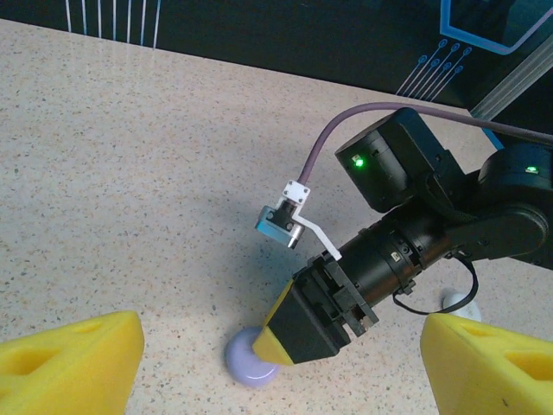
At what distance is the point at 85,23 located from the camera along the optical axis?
460 millimetres

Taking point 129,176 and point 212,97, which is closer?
point 129,176

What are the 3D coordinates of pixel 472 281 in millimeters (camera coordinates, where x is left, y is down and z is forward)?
(-282, 107, 481)

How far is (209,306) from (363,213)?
25.7cm

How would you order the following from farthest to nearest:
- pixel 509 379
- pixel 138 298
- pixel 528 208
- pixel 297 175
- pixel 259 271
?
pixel 297 175 → pixel 259 271 → pixel 138 298 → pixel 528 208 → pixel 509 379

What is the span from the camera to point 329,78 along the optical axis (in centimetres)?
65.0

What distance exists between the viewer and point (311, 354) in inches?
9.89

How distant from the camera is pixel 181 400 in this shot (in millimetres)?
270

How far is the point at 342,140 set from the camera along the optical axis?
1.824 ft

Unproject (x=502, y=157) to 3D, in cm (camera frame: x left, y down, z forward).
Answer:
(-16.5, -3.6, 24.4)

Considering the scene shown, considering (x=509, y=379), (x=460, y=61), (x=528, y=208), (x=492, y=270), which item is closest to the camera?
(x=509, y=379)

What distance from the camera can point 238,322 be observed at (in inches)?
12.73

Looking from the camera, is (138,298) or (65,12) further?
(65,12)

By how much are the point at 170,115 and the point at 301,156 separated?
0.624 feet

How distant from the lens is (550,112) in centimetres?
72.7

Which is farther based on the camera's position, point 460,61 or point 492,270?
point 460,61

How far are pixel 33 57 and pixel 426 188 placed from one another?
18.66 inches

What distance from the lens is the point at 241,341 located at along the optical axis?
29.5 centimetres

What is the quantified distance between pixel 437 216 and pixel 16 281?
344 mm

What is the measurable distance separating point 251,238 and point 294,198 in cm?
12.2

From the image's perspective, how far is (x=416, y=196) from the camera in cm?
26.4

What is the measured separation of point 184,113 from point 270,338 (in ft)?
1.059

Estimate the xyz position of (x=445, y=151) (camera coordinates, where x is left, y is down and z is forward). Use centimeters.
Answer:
(-13.3, -4.4, 26.4)
